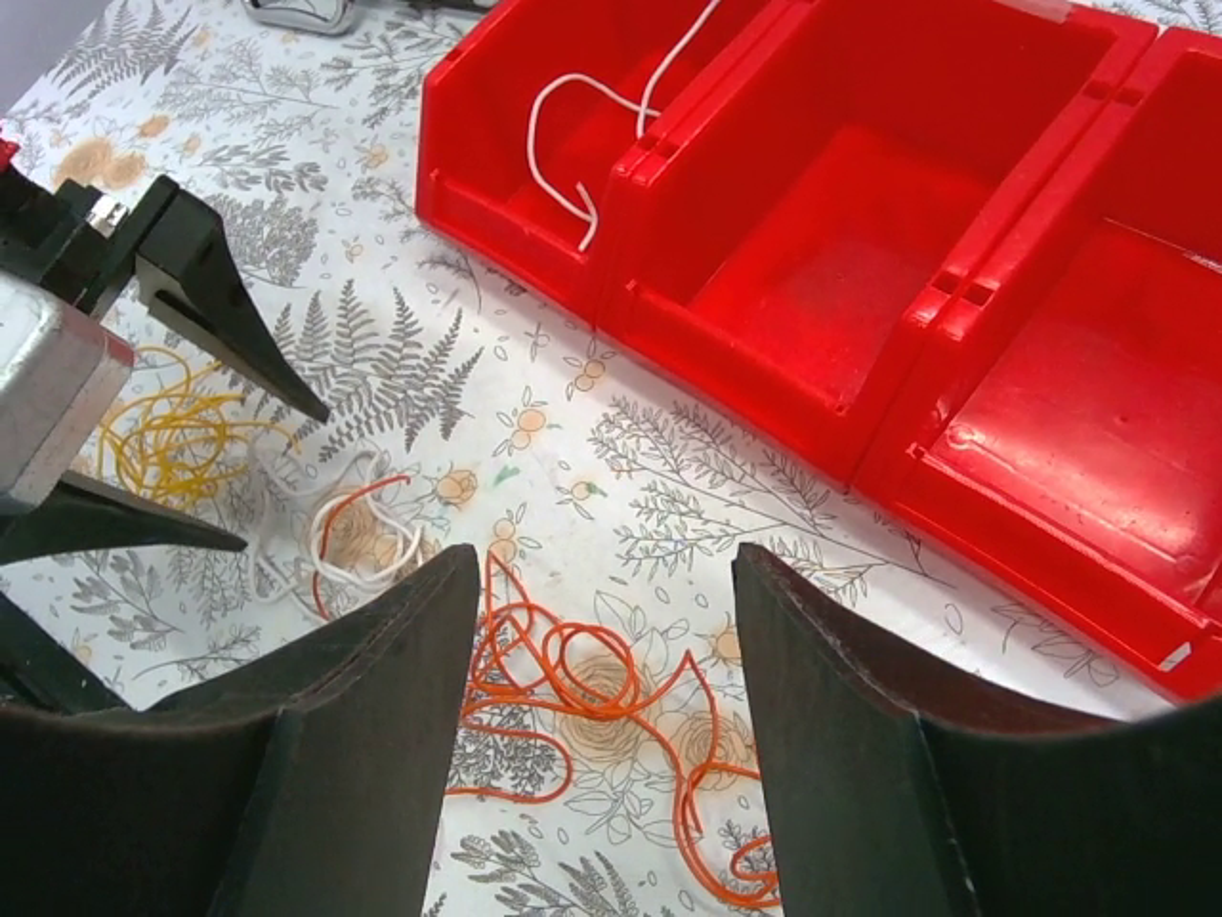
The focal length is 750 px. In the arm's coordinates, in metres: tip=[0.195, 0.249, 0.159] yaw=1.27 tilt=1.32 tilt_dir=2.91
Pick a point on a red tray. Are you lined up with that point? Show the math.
Red tray: pixel (902, 228)
Going straight down, the gripper lands at: (706, 680)
Error right in the image ≈ 0.096 m
Error up in the image ≈ 0.188 m
Image right, in the arm's axes = (cos(yaw), sin(yaw)) = (cos(1.27), sin(1.27)) = (0.296, 0.955)
Image up, in the arm's axes = (-sin(yaw), cos(yaw)) = (-0.955, 0.296)
Move = error right × image right + error up × image up = 0.096 × (0.296, 0.955) + 0.188 × (-0.955, 0.296) = (-0.151, 0.147) m
New position = tip + move = (0.195, 0.249) + (-0.151, 0.147) = (0.044, 0.396) m
Length of the move = √((-0.151)² + 0.147²) = 0.211 m
Lined up (within 0.02 m)? 0.211 ≥ 0.02, so no
